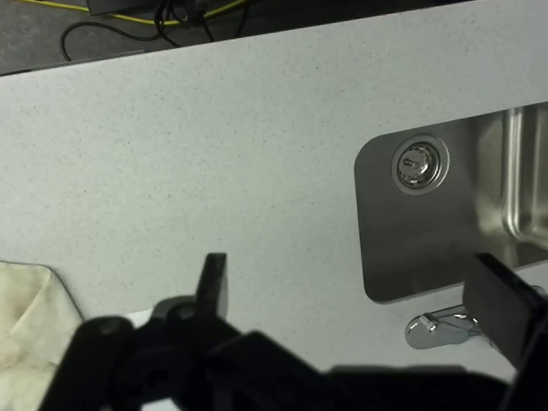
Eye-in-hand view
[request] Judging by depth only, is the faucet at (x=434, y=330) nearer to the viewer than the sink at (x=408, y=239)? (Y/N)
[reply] Y.
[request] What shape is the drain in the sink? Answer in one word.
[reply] Round
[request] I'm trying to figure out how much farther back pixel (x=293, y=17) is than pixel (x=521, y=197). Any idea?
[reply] 566 mm.
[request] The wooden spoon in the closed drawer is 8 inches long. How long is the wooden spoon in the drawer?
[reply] 8 inches
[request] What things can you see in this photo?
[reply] Countertop, sink, drain, faucet, cloth, cables, black gripper
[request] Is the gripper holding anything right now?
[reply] No, the gripper doesn't appear to be holding anything.
